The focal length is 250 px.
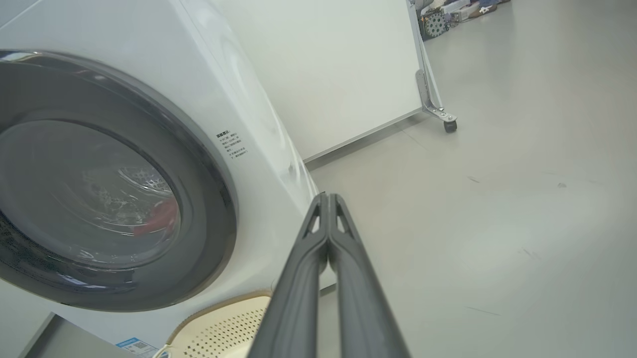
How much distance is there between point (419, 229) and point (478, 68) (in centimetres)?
112.1

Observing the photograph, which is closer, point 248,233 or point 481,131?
point 248,233

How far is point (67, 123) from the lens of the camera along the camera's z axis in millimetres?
326

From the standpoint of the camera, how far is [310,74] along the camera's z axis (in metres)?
0.90

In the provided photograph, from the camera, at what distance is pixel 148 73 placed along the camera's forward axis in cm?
30.6

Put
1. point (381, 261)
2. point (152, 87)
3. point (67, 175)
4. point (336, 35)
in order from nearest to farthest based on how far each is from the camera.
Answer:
point (152, 87) < point (67, 175) < point (381, 261) < point (336, 35)

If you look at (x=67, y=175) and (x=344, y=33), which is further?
(x=344, y=33)

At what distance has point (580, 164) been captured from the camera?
1.929 feet

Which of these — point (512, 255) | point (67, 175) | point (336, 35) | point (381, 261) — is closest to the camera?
point (67, 175)

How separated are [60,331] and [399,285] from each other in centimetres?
133.8

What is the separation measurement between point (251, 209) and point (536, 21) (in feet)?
6.92

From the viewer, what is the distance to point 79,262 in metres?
0.42

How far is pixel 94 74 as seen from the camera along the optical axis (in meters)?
0.27

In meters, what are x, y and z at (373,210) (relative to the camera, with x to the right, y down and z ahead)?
(0.173, 0.103, 0.762)

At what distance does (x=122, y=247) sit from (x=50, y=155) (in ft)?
0.68

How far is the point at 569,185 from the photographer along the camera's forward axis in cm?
56.0

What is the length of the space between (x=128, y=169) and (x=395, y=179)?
2.375ft

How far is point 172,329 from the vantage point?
0.55 meters

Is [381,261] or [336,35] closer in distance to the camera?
[381,261]

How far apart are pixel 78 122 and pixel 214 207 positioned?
8.35 inches

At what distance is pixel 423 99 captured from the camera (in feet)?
3.33

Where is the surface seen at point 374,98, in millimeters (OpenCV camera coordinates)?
(230, -316, 987)

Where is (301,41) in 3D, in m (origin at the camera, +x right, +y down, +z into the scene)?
(-0.055, -0.466, 0.837)
